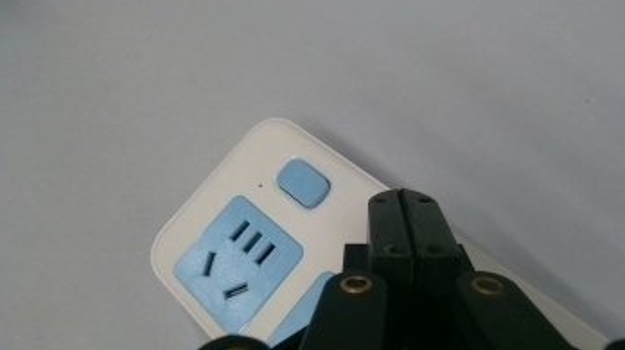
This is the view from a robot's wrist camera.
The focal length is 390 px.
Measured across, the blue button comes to 1.1 cm.
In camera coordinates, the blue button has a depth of 12.9 cm.
